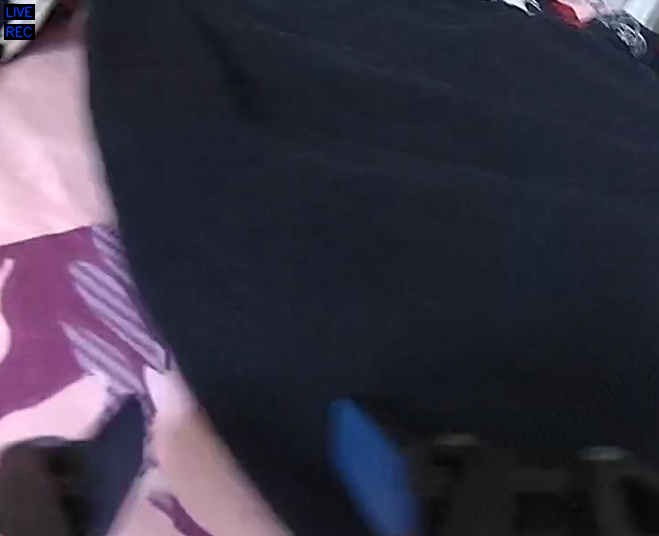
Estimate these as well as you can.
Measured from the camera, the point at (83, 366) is 17.7 cm away.
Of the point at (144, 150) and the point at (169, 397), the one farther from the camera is the point at (144, 150).
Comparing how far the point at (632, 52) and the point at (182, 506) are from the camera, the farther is the point at (632, 52).
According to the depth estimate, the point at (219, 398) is 18.3 cm from the camera.
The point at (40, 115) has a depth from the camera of 23.6 cm.
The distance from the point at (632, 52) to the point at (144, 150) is 48.1 cm.
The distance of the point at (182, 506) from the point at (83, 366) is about 4.9 cm.
